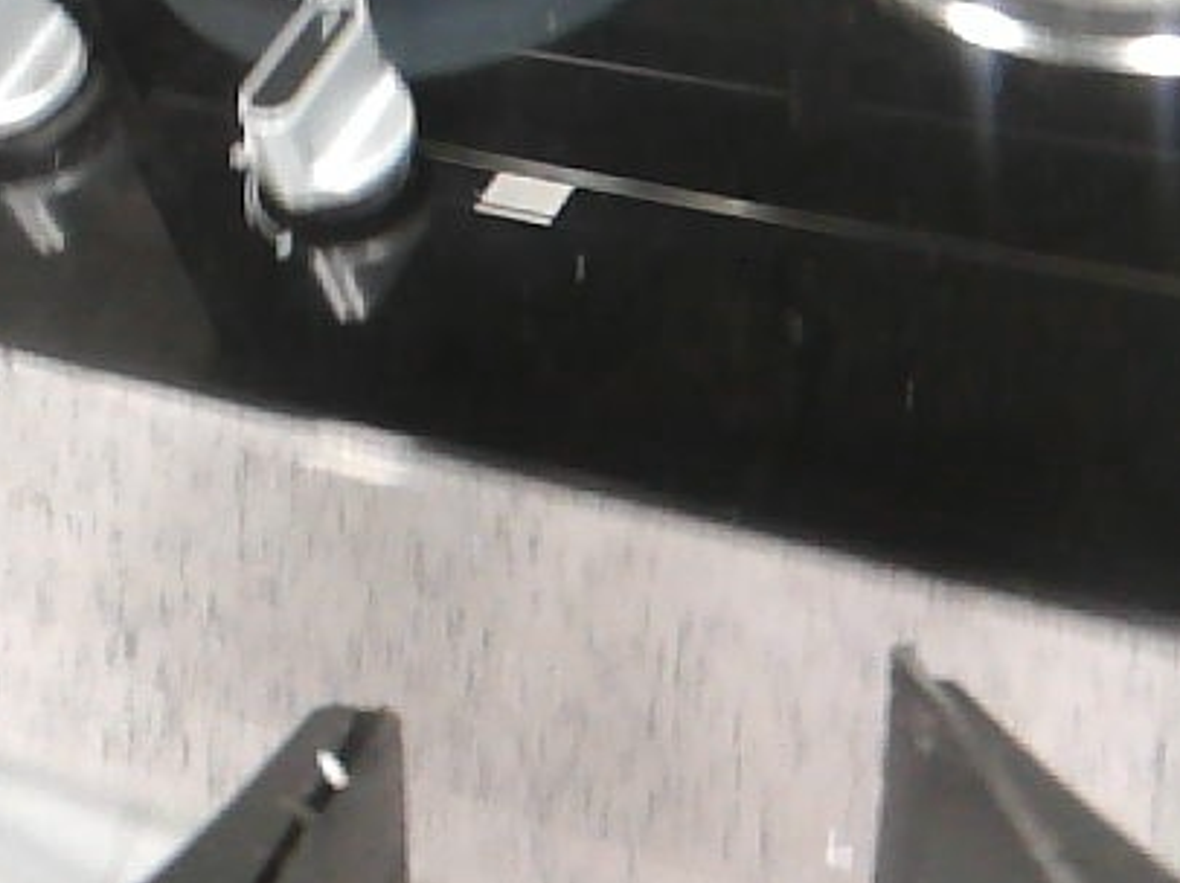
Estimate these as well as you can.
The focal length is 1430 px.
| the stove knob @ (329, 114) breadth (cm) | 4.3 |
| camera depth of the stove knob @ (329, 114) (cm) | 33.4 |
